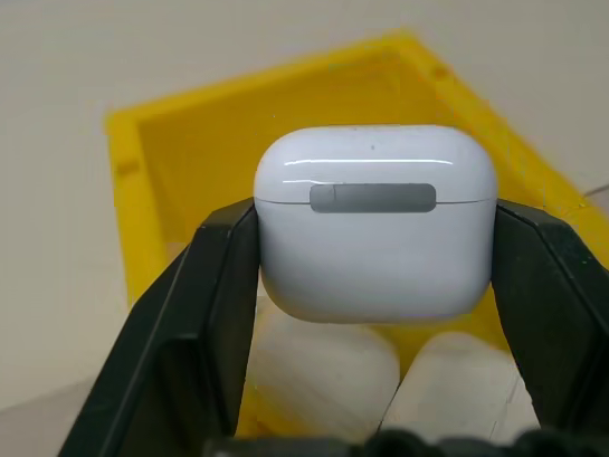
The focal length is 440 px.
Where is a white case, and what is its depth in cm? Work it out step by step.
Pixel: (376, 220)
Edges: (260, 226), (493, 223)
Size in the image = sqrt((493 - 260)^2 + (226 - 223)^2) = 233 px
Real size: about 4.6 cm
Depth = focal length * real size / size in the image = 440 * 4.6 / 233 = 8.7 cm
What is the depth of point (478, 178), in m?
0.083
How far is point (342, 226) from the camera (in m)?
0.085
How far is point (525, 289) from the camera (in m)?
0.077
